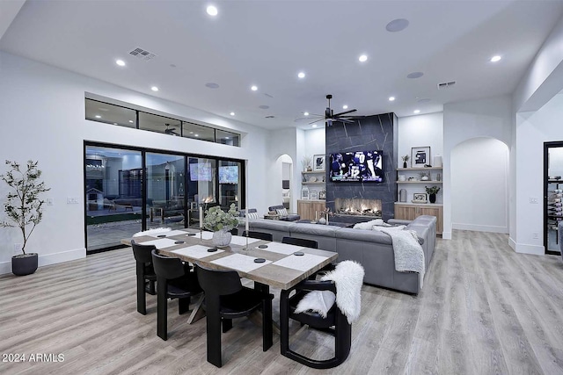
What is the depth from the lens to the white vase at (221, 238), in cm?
297.7
